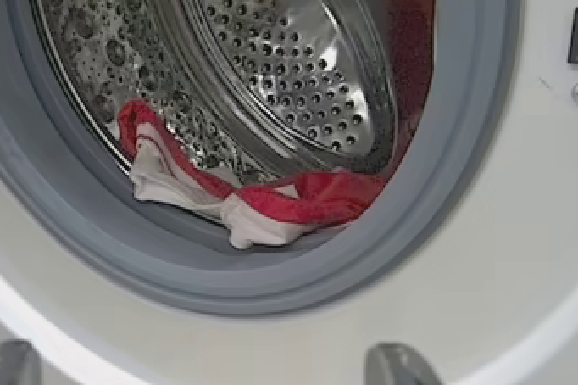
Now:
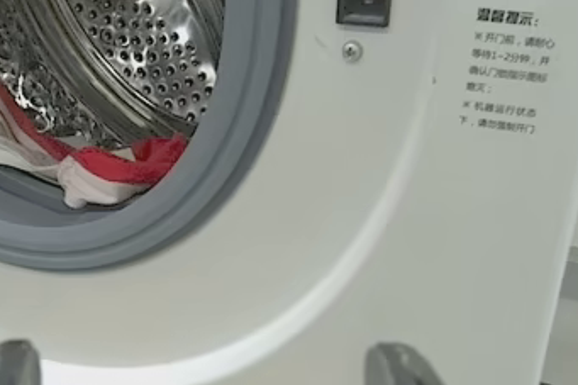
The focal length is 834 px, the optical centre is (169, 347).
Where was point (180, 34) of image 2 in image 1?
[327, 61]
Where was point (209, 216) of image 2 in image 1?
[402, 264]
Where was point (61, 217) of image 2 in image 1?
[229, 259]
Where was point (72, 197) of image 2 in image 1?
[237, 237]
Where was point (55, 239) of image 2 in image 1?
[225, 283]
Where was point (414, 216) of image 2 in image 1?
out of view
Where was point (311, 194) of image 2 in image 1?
[523, 243]
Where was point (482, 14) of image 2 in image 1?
out of view
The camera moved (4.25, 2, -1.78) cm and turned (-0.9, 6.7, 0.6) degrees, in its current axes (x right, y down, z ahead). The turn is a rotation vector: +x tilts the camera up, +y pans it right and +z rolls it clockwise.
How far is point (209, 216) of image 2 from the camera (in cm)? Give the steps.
In image 1: (402, 264)
Lens distortion: small
Corrected for the turn = (402, 264) rotated by (0.9, -6.7, -0.6) degrees = (299, 251)
Disparity in x = 299 - 209 = 90 px
Pixels from centre = 299 - 169 = 130 px
Depth = (focal length * move right - pixels from centre * move ahead) / disparity = (834 * 4.25 - 130 * (-1.78)) / 90 = (3544.5 - (-231.4)) / 90 = 3775.9 / 90 = 42.0 cm
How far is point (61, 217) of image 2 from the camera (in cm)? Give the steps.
In image 1: (229, 259)
Lens distortion: small
Corrected for the turn = (229, 259) rotated by (0.9, -6.7, -0.6) degrees = (130, 246)
Disparity in x = 130 - 61 = 69 px
Pixels from centre = 130 - 169 = -39 px
Depth = (focal length * move right - pixels from centre * move ahead) / disparity = (834 * 4.25 - (-39) * (-1.78)) / 69 = (3544.5 - 69.42) / 69 = 3475.08 / 69 = 50.4 cm
